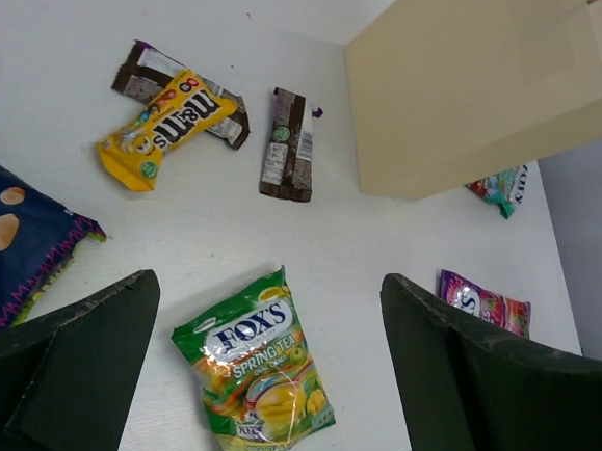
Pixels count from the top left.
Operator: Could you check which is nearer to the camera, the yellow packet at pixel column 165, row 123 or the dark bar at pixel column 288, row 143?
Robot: the yellow packet
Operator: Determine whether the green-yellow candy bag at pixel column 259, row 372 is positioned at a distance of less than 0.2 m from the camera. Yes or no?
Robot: no
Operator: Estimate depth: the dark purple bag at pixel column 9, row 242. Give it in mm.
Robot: 264 mm
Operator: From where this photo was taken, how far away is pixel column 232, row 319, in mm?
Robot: 363 mm
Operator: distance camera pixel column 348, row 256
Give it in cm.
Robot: 49 cm
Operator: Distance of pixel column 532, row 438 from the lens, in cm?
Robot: 6 cm
